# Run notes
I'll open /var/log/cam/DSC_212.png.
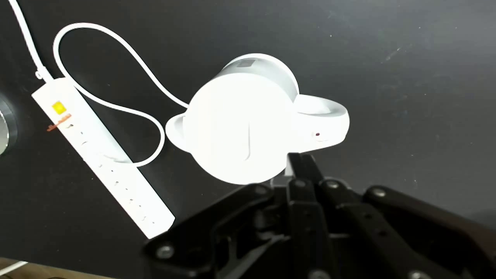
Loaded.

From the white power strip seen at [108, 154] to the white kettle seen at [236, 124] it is 31.3 centimetres.
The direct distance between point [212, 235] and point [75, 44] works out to 49.7 centimetres.
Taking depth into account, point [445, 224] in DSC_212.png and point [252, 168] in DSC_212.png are 21.7 centimetres apart.
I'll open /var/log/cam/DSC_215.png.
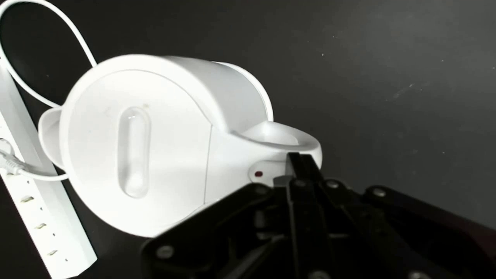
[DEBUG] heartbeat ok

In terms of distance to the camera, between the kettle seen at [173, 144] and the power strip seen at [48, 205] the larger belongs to the power strip.
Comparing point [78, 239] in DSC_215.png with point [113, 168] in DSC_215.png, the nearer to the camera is point [113, 168] in DSC_215.png.
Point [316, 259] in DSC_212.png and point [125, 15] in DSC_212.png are 47.8 centimetres apart.
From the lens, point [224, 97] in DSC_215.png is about 18.7 centimetres away.
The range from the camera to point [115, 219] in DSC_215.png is 19.6 centimetres.
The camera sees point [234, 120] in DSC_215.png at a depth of 18.7 centimetres.
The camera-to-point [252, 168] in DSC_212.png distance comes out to 30.7 centimetres.
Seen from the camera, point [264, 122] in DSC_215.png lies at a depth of 28.7 centimetres.
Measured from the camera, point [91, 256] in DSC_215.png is 43.3 centimetres away.
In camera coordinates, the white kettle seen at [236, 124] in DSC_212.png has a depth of 29.2 centimetres.
